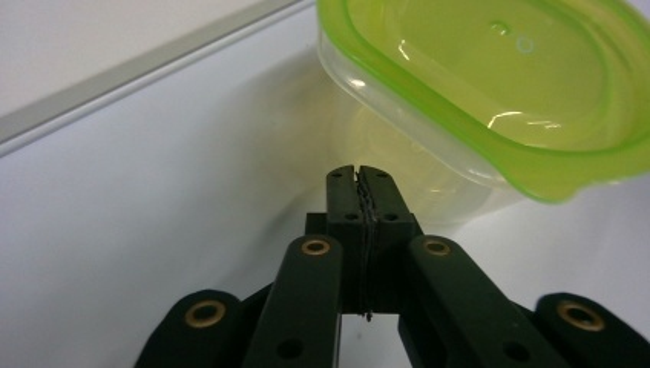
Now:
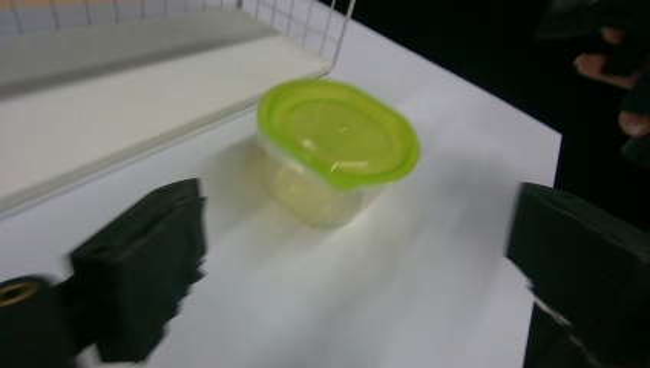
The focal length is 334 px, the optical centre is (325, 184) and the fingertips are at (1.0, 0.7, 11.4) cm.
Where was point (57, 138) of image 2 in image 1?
out of view
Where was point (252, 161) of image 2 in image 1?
[308, 98]
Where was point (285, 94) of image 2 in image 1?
out of view
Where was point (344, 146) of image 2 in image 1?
[494, 71]
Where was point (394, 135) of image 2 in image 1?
[615, 62]
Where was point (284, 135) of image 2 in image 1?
[374, 47]
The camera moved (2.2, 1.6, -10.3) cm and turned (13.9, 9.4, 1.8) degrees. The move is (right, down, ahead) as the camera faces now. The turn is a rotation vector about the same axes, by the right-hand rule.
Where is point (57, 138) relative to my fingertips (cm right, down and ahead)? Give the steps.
Same point in image 1: out of view, so can't triangulate
Depth ~ 20.2 cm
Right of the camera ~ -16.4 cm
Down from the camera ~ -2.8 cm
Offset = (right, down, depth) - fingertips = (-16.4, -2.8, 20.2) - (1.0, 0.7, 11.4) = (-17.4, -3.5, 8.8) cm
Between the fingers? no
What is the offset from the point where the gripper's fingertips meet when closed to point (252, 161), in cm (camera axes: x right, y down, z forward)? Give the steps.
Same point in image 1: (308, 98)
Lens distortion: small
With the camera's turn undone = (308, 98) rotated by (-13.9, -9.4, -1.8) degrees = (252, 181)
Parallax in y = 181 - 161 = 20 px
Pixels from centre = 181 - 184 = -3 px
Depth = (focal length * move down - pixels from centre * move ahead) / parallax = (334 * 1.6 - (-3) * (-10.3)) / 20 = (534.4 - 30.9) / 20 = 503.5 / 20 = 25.2 cm
Right of the camera = (x - centre x) * depth / focal length = (252 - 325) * 25.2 / 334 = -5.5 cm
Down from the camera = (y - centre y) * depth / focal length = (161 - 184) * 25.2 / 334 = -1.7 cm
Offset = (right, down, depth) - fingertips = (-5.5, -1.7, 25.2) - (1.0, 0.7, 11.4) = (-6.5, -2.4, 13.8) cm
Between the fingers? no
